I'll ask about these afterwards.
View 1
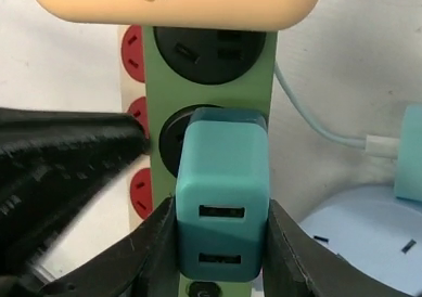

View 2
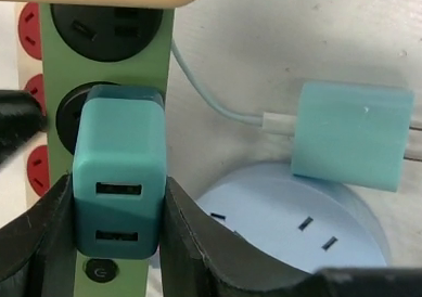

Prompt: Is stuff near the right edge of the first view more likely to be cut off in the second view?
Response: no

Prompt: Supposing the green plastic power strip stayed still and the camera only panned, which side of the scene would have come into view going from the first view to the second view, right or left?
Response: right

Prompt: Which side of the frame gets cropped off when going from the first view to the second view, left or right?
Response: left

